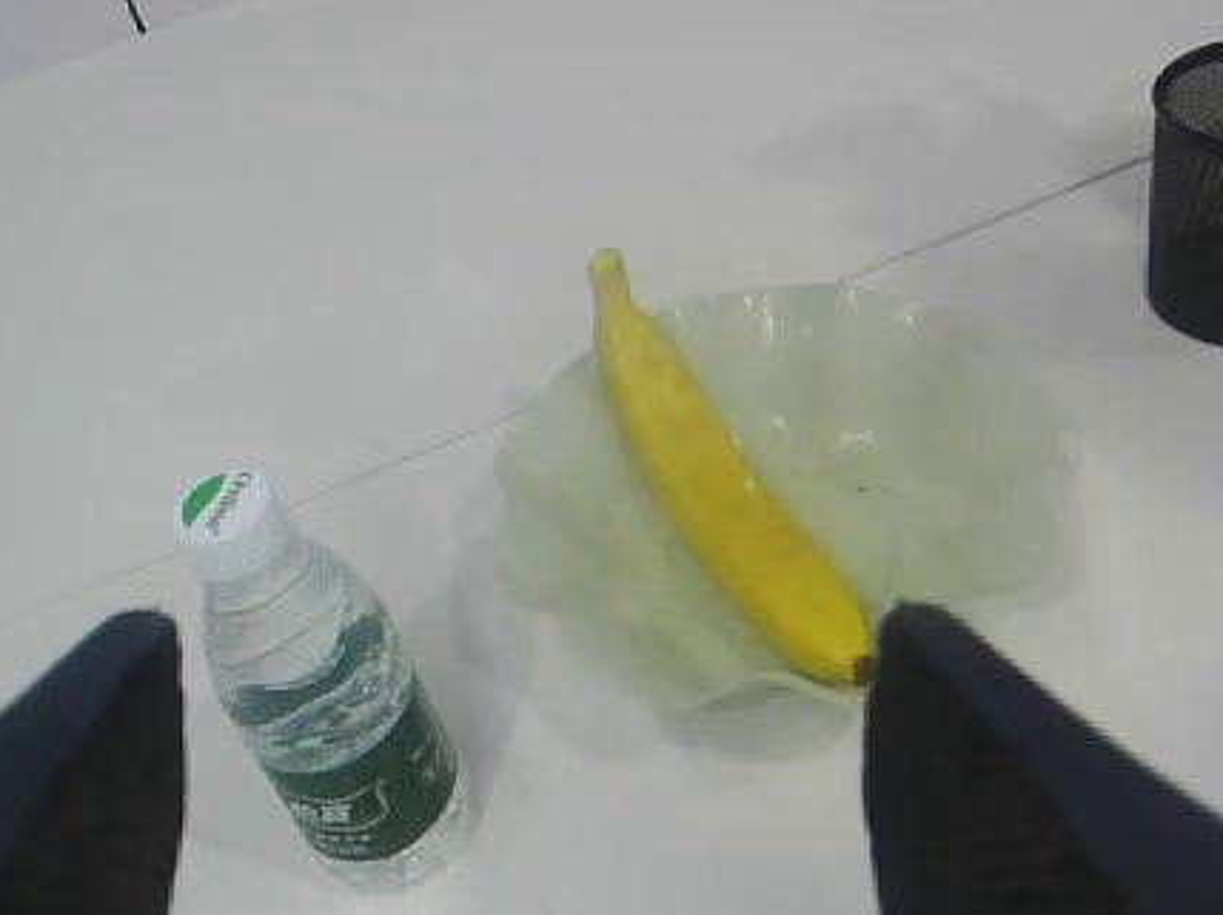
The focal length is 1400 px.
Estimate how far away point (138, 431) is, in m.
0.729
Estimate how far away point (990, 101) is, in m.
0.771
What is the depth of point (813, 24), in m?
0.877
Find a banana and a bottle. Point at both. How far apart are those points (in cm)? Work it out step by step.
Banana: pixel (756, 554), depth ≈ 52.3 cm
Bottle: pixel (326, 699), depth ≈ 43.0 cm
Offset in the image plane ≈ 15.2 cm
Depth offset = 52.3 − 43.0 = 9.3 cm
Total distance = √(offset in the image plane² + depth offset²) = √(15.2² + 9.3²) = 17.8 cm
